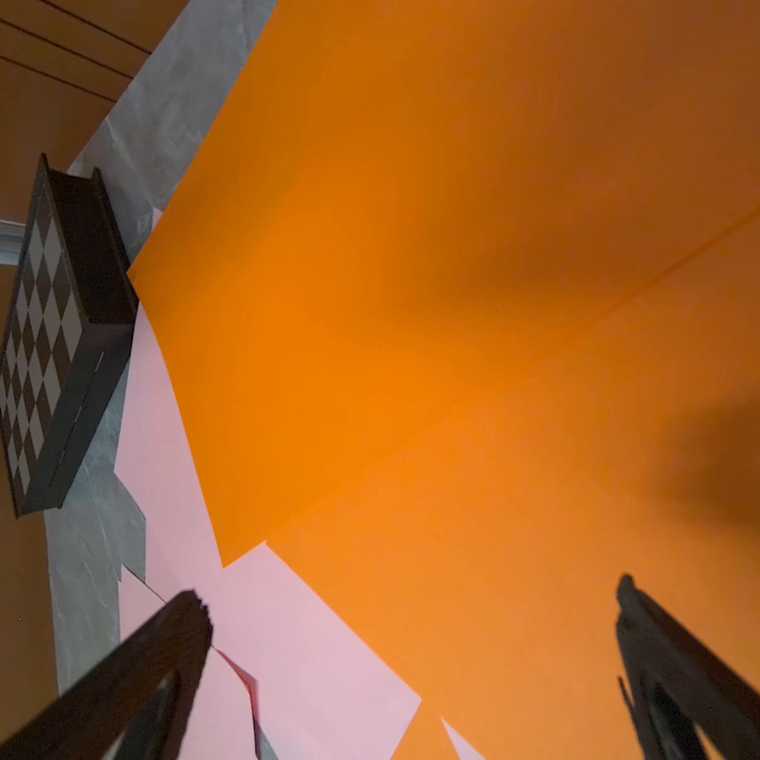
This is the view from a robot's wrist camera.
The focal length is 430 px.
1. If you faced the camera, which of your ears, right or left, would be nearer to the light pink paper at (218, 737)?
Right
2. Looking at this photo directly, which side of the picture is the light pink paper at (218, 737) on, right or left?
Left
